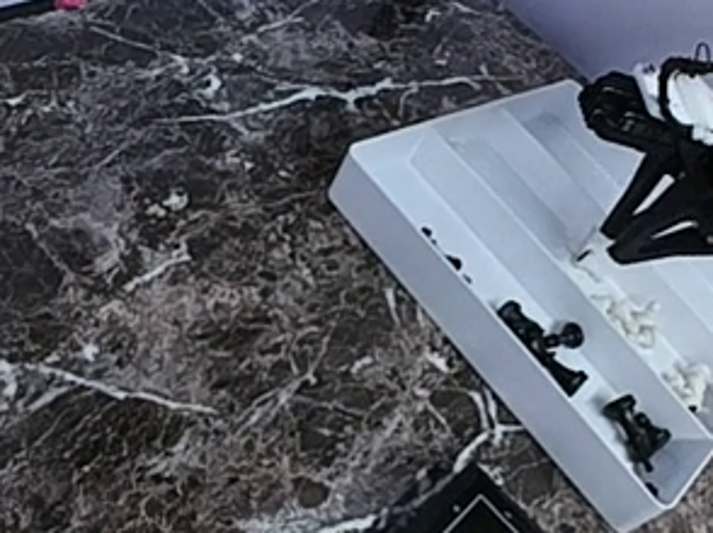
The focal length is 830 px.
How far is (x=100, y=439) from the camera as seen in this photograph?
0.337m

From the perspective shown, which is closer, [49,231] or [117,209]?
[49,231]

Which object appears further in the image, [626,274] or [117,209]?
[626,274]

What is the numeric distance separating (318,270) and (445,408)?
0.100 meters

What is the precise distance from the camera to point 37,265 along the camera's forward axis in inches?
14.83

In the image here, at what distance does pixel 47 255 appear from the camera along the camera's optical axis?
0.383 metres

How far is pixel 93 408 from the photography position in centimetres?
34.4

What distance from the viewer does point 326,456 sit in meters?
0.379

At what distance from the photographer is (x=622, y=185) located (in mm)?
633

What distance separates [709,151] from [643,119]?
5.0 cm

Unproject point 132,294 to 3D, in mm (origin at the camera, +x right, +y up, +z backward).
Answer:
(-107, -13, -390)

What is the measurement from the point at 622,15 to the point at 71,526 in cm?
68.6

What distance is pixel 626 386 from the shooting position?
0.473m

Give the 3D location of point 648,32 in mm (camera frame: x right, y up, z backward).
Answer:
(283, 227, -754)

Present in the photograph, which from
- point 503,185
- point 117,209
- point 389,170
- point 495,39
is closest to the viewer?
point 117,209

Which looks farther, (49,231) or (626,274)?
(626,274)

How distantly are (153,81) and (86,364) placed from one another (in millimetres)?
206

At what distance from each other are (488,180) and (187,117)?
20.6 centimetres

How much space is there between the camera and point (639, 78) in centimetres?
40.4

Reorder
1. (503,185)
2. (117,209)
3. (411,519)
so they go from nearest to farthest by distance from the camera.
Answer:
(411,519) → (117,209) → (503,185)

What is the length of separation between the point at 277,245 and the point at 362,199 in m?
0.057

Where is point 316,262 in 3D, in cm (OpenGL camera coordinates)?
(-2.2, 0.2, -45.3)

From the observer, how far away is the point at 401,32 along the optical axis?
2.118 ft
